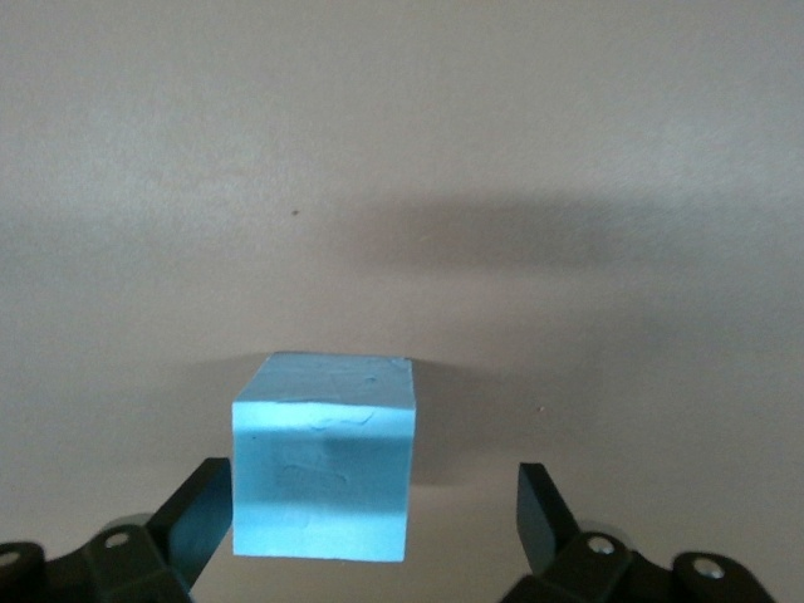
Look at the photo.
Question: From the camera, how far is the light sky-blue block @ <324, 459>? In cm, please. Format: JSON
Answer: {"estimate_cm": 16.5}

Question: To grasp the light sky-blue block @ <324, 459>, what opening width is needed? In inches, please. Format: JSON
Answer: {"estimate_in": 2.4}

